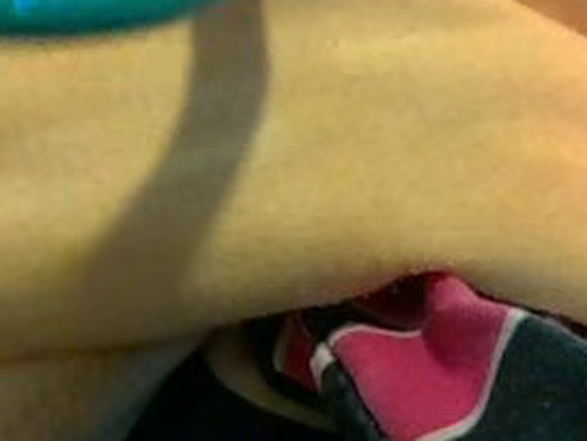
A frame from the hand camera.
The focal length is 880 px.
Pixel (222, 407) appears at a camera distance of 99 millimetres.
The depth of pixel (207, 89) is 77 millimetres.
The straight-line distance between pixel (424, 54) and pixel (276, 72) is 15 millimetres.
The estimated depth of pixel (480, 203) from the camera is 81 millimetres.
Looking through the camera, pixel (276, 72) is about 79 millimetres away.
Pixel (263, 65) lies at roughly 79 millimetres from the camera.
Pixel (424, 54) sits 84 millimetres from the camera.
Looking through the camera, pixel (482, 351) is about 68 millimetres away.
